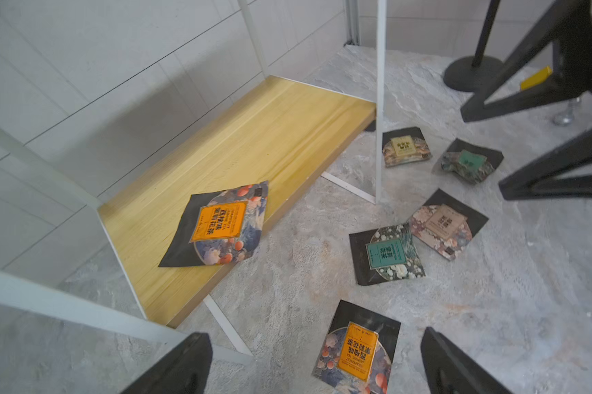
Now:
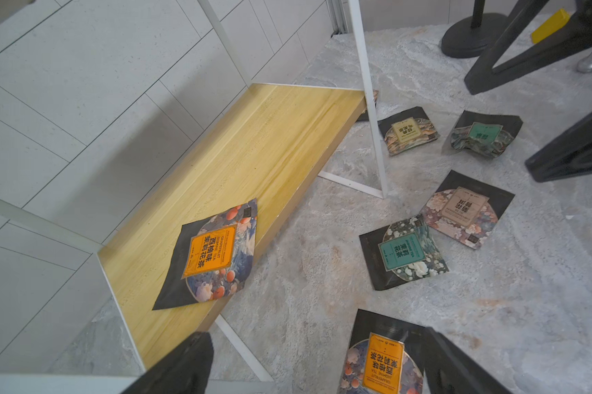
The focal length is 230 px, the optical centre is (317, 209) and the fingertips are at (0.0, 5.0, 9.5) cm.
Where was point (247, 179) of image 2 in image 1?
[259, 162]
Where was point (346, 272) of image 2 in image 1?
[333, 266]
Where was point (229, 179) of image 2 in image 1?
[241, 160]
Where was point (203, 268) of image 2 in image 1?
[212, 235]
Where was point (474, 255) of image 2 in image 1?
[448, 265]
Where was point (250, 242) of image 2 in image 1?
[259, 218]
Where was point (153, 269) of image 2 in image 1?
[158, 230]
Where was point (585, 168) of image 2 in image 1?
[541, 194]
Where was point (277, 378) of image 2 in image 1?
[256, 354]
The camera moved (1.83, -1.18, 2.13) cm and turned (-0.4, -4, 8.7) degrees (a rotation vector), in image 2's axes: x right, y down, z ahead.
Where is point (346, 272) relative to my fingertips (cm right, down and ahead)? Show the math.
Same point in image 1: (333, 266)
Lens distortion: small, but non-square pixels can throw off triangulation
Estimated depth ≈ 31.1 cm
Right of the camera ≈ 3.9 cm
Down from the camera ≈ 8.0 cm
Offset = (right, down, depth) − fingertips = (3.9, 8.0, 31.1) − (0.0, 5.0, 9.5) = (3.9, 3.0, 21.6) cm
Would closing now pinch that exact spot? no
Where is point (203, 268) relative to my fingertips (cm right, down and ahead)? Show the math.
Same point in image 1: (212, 235)
Lens distortion: small
With the camera's turn undone = (212, 235) rotated by (0.4, 4, -8.7) degrees = (236, 247)
Shift in x = 236 − 203 = 33 px
Pixels from centre = 236 − 317 = -81 px
Depth = (focal length × move right − pixels from centre × move ahead) / shift = (230 × 1.83 − (-81) × 2.13) / 33 = (420.9 − (-172.53)) / 33 = 593.43 / 33 = 18.0 cm
Right of the camera ≈ -8.9 cm
Down from the camera ≈ 4.2 cm
Offset = (right, down, depth) − fingertips = (-8.9, 4.2, 18.0) − (0.0, 5.0, 9.5) = (-8.9, -0.8, 8.5) cm
Would closing now pinch that exact spot? no
